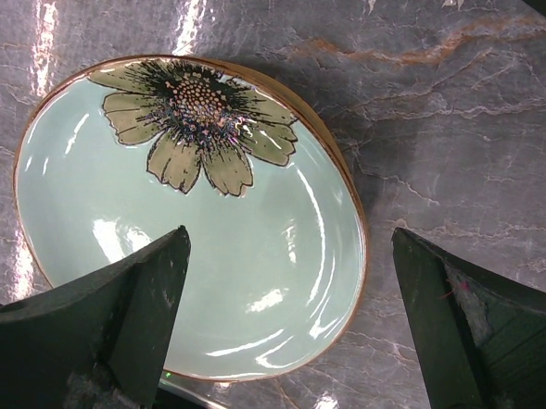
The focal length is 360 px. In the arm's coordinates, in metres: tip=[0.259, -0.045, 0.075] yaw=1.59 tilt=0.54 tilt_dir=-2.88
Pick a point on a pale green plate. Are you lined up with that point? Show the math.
Pale green plate: at (190, 147)
Going straight down, the gripper lands at: (301, 203)
Offset right in the image: about -0.058 m
Offset up in the image: about 0.027 m
Image right, in the arm's axes = (cos(yaw), sin(yaw)) = (cos(1.59), sin(1.59)) = (-0.019, 1.000)
Image up, in the arm's axes = (-sin(yaw), cos(yaw)) = (-1.000, -0.019)
Move = offset right * image right + offset up * image up = -0.058 * (-0.019, 1.000) + 0.027 * (-1.000, -0.019) = (-0.026, -0.059) m
New position = tip + move = (0.259, -0.045) + (-0.026, -0.059) = (0.233, -0.104) m
Length of the move = sqrt((-0.026)^2 + (-0.059)^2) = 0.064 m
Lined up (within 0.02 m)? 0.064 >= 0.02, so no
